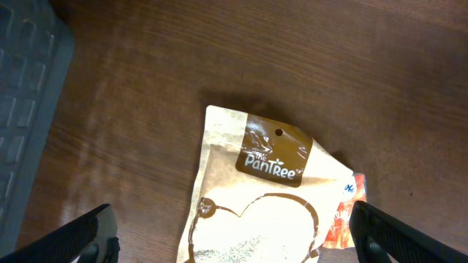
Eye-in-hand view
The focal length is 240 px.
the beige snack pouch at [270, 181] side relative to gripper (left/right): right
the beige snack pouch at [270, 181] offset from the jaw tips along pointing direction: 0.13 meters
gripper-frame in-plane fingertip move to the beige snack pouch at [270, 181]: 0.04 meters to the right / 0.08 meters down
